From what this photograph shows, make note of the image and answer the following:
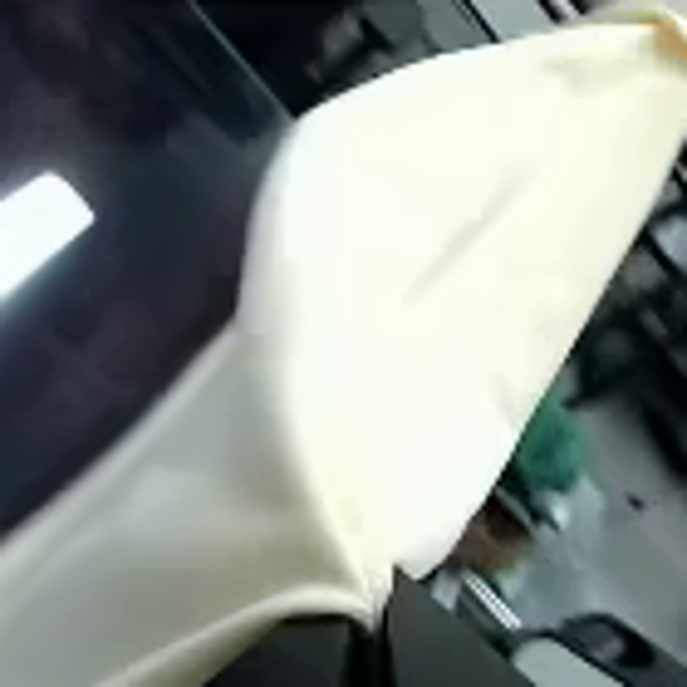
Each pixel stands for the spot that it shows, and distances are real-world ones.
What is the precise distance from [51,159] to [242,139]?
29.1 centimetres

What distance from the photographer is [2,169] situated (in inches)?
34.65

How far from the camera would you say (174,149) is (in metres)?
1.080

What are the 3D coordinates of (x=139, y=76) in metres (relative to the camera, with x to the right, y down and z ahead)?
(-0.186, -0.245, 1.104)

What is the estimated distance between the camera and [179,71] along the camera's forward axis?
116.2cm

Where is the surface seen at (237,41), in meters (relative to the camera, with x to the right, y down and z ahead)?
(-0.115, -0.331, 1.323)

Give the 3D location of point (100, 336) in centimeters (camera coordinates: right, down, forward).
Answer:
(-17.5, -0.5, 85.8)

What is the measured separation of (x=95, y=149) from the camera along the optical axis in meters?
0.985

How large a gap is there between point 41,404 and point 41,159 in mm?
238

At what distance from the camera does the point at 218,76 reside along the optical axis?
122.0 centimetres

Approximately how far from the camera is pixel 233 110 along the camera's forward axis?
47.36 inches

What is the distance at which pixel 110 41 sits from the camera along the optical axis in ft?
3.597

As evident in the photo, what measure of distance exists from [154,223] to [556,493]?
1.336 ft

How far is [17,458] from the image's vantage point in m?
0.732

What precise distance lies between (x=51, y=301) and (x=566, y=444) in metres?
0.446

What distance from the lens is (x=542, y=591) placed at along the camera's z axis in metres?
1.090

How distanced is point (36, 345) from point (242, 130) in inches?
18.25

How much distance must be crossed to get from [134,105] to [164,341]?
10.41 inches
